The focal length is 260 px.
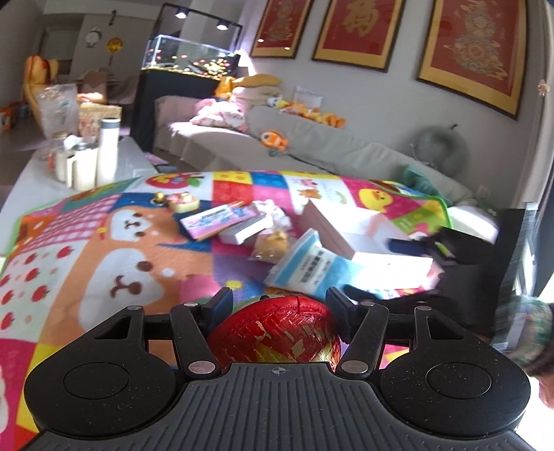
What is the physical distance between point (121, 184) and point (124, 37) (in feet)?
17.157

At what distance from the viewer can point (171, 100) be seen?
6.310 feet

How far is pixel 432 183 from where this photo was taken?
1.101m

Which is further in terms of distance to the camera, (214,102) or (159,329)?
(214,102)

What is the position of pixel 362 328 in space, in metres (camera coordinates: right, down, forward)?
(0.028, 0.033, 0.080)

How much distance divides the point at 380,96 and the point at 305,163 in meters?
0.694

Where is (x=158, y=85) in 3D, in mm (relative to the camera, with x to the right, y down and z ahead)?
(-1091, -1305, 1901)

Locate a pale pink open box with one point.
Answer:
(360, 236)

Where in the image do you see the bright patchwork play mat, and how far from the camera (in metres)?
(104, 264), 0.276 metres

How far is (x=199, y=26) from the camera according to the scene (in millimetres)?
2749

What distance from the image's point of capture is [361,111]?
1.569 m

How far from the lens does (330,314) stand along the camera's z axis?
114 millimetres

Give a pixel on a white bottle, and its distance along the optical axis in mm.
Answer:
(108, 151), 642 mm

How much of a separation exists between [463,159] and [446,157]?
0.102 metres

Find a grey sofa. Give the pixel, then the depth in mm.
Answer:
(312,146), 1620 mm

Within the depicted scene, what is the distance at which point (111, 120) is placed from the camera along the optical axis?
0.599 m

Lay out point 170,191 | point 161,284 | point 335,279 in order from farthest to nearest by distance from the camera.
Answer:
point 170,191
point 335,279
point 161,284

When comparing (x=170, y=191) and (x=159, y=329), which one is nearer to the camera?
(x=159, y=329)

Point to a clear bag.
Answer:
(272, 243)

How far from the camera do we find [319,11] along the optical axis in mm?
1609

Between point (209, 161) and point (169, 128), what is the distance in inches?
28.56

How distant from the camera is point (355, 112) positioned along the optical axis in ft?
5.244

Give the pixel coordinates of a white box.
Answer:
(248, 231)
